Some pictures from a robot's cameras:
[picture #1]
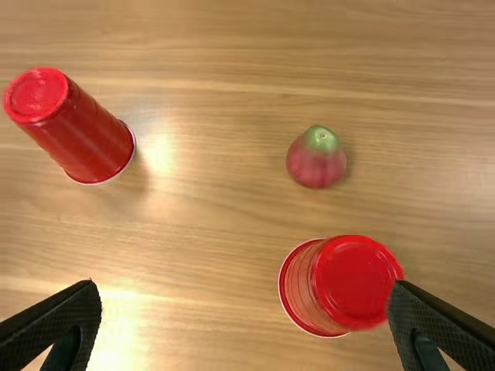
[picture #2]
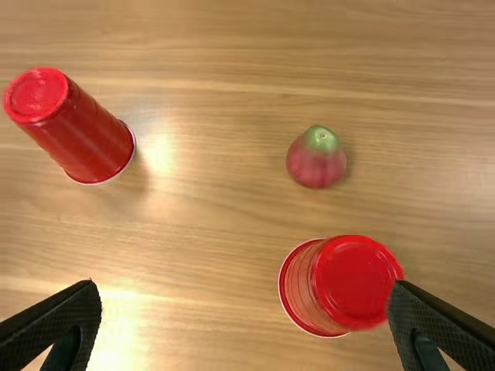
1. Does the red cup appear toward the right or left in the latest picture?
left
